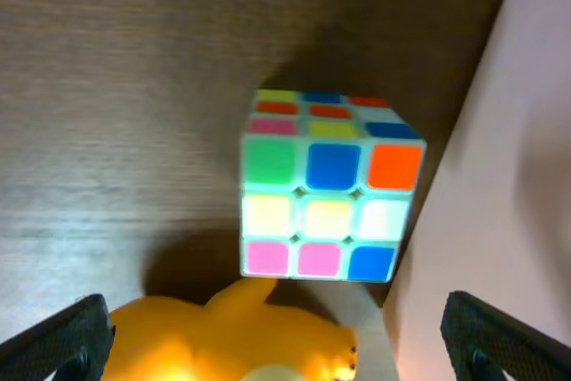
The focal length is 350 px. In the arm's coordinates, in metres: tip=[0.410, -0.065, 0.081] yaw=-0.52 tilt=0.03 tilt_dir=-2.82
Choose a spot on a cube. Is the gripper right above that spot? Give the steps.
Cube: at (333, 151)
Spot straight below the gripper: (280, 241)
Error right in the picture ≈ 0.016 m
Error up in the picture ≈ 0.034 m
Picture right, in the arm's axes = (cos(yaw), sin(yaw)) = (cos(-0.52), sin(-0.52)) = (0.868, -0.497)
Picture up, in the arm's axes = (-sin(yaw), cos(yaw)) = (0.497, 0.868)
Move = error right × picture right + error up × picture up = 0.016 × (0.868, -0.497) + 0.034 × (0.497, 0.868) = (0.031, 0.022) m
New position = tip + move = (0.410, -0.065) + (0.031, 0.022) = (0.441, -0.043) m
Length of the move = √(0.031² + 0.022²) = 0.038 m
Lined up (within 0.02 m)? 0.038 ≥ 0.02, so no
